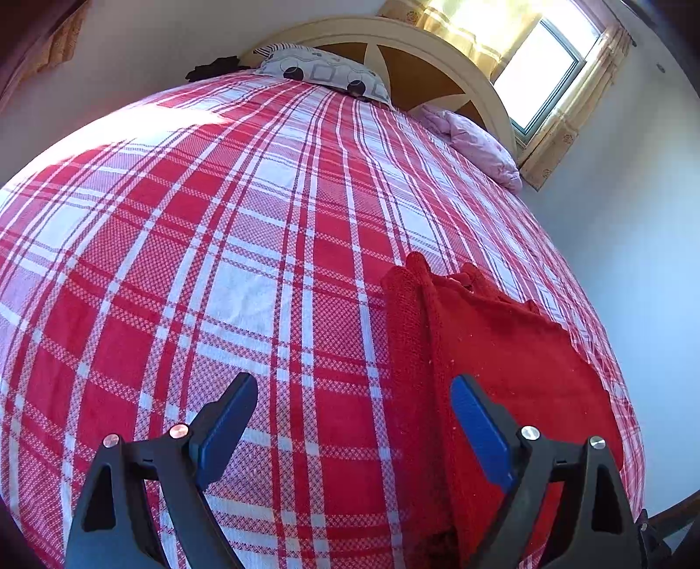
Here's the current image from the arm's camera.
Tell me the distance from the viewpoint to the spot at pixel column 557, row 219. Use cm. approx. 167.2 centimetres
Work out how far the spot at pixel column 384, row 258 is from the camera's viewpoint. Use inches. approx. 9.4 inches
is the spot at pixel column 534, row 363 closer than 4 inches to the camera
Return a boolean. false
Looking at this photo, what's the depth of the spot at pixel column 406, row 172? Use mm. approx. 441 millimetres
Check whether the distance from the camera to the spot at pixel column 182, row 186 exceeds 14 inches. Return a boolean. false
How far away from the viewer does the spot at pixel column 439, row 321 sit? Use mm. approx. 161 millimetres
